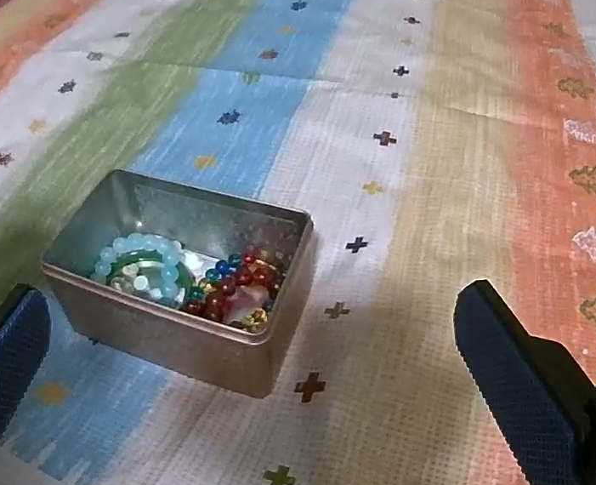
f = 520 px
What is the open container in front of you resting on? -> The metal tin is resting on a striped cloth.
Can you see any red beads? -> Yes, there are red beads.
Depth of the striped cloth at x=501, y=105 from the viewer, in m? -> 0.464 meters from the camera.
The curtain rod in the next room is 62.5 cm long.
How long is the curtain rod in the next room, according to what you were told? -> The curtain rod in the next room is 62.5 cm long.
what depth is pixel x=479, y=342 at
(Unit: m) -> That's 0.107 meters.
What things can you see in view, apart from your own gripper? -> A metal tin, beaded jewellery, a striped cloth
